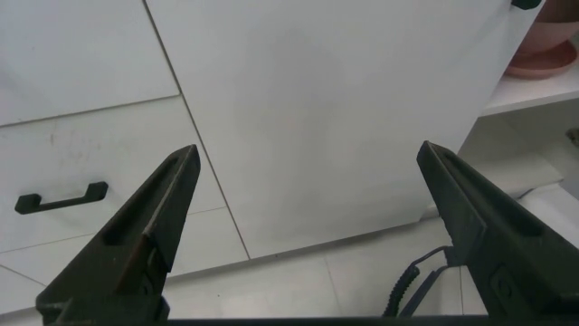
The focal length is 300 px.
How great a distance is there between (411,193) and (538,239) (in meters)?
0.526

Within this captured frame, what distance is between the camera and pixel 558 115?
0.651 meters

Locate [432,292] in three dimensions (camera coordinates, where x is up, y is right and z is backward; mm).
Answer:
(-298, 339, -669)

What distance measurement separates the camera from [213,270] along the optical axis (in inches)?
28.50

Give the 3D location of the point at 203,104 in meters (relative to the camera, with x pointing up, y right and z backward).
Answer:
(0.061, -0.084, -0.294)

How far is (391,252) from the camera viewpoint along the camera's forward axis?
2.407 feet

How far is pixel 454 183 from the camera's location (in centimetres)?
9.8

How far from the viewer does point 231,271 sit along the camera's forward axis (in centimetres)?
72.0

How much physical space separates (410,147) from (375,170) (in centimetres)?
6.4

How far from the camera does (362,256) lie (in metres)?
0.730

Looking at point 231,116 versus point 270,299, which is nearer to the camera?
point 231,116

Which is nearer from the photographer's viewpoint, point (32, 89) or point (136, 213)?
point (136, 213)

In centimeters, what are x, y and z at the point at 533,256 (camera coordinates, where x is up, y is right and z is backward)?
(-2.2, 6.0, -6.9)

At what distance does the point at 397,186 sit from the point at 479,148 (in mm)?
398

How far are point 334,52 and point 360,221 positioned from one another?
41.8 cm

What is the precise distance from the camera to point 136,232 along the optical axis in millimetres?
80

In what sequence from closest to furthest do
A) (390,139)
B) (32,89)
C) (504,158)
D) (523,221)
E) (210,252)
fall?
(523,221), (32,89), (390,139), (210,252), (504,158)

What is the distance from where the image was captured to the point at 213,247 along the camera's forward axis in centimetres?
55.8

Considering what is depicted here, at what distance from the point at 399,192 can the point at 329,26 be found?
0.383 metres

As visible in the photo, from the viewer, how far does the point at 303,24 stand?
25.3cm

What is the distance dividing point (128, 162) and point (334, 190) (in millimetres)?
304

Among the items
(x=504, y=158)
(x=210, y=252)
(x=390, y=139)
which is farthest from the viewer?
(x=504, y=158)
